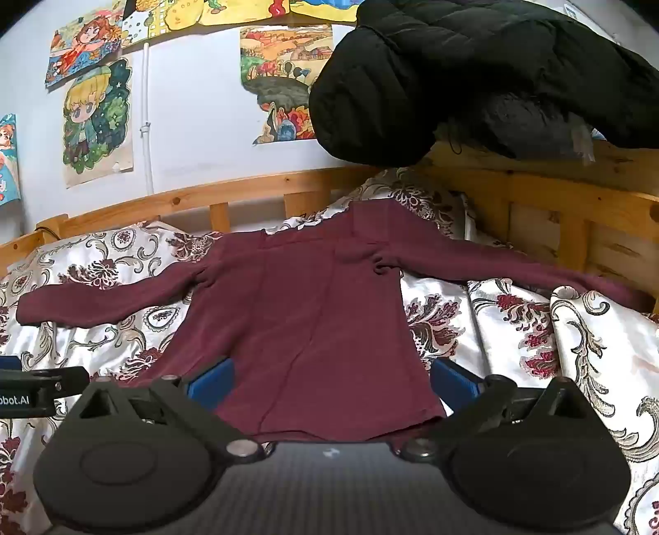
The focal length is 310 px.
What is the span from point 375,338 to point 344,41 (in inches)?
20.94

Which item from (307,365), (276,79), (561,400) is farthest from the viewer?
(276,79)

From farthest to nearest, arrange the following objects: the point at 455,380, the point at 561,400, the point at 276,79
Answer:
the point at 276,79, the point at 455,380, the point at 561,400

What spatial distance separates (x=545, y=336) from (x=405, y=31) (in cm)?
51.3

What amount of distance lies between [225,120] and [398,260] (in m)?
0.589

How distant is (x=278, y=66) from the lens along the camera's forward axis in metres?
0.645

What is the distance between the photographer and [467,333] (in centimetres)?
30.5

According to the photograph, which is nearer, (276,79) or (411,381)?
(411,381)

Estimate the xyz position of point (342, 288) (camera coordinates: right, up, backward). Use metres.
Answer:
(0.013, -0.003, -0.465)

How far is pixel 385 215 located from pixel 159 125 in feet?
2.101

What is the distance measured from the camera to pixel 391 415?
0.235 m

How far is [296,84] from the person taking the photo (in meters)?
0.675

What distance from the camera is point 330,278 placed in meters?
0.497

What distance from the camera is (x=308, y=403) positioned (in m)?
0.267

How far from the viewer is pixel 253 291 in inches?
18.77

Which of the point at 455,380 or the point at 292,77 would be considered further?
the point at 292,77

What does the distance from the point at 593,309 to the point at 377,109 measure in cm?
43.1

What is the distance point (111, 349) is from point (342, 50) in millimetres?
641

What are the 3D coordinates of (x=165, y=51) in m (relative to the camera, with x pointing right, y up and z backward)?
(-0.460, 0.645, -0.551)

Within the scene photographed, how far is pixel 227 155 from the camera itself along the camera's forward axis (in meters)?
0.709

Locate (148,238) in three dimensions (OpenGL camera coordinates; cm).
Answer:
(-43.7, 11.3, -62.1)

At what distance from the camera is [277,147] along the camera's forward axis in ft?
2.401

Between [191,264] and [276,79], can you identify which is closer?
[191,264]
